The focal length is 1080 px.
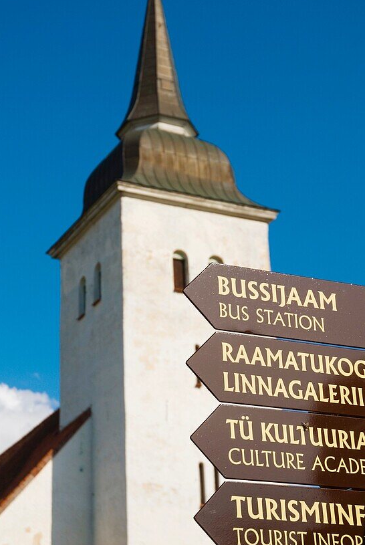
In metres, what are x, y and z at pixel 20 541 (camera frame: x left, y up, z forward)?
(3.19, -5.30, 21.26)

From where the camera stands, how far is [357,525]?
463 centimetres

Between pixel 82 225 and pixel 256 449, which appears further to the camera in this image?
pixel 82 225

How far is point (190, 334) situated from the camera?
75.5 ft

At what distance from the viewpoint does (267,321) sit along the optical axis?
496cm

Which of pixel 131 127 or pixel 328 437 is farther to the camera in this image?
pixel 131 127

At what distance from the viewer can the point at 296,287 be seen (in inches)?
201

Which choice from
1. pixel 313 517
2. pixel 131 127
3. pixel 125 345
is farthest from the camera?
pixel 131 127

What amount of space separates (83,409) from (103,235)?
3965 mm

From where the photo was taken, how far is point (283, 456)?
471 cm

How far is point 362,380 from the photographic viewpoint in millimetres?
4944

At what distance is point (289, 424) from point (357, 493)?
41cm

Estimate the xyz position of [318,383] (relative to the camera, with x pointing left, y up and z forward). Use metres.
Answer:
(-0.61, -0.50, 4.85)

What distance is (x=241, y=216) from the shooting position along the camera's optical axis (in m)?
25.1

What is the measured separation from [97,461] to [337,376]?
59.0 ft

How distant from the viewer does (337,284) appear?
17.0 ft

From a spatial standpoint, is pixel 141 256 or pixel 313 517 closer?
pixel 313 517

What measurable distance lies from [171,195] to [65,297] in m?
3.79

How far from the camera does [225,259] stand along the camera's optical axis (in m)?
24.6

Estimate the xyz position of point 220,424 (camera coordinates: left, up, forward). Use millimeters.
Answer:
(-167, -664, 4699)

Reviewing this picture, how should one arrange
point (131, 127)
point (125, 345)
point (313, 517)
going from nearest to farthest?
point (313, 517), point (125, 345), point (131, 127)

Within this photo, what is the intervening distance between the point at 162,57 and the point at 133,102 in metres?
1.89

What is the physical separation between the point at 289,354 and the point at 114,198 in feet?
63.8
